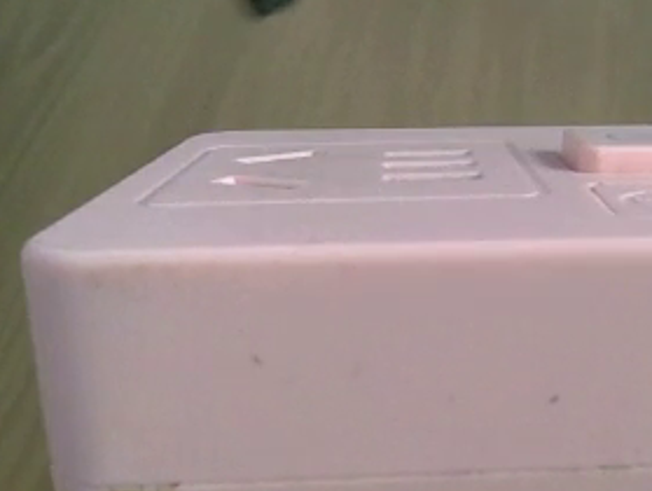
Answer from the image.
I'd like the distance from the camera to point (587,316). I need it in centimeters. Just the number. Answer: 5.8
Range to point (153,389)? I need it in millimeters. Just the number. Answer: 61
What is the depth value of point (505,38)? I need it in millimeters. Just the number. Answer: 462
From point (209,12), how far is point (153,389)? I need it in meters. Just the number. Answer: 0.395
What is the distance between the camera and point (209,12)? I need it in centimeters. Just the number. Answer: 43.8
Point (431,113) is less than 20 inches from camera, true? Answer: Yes
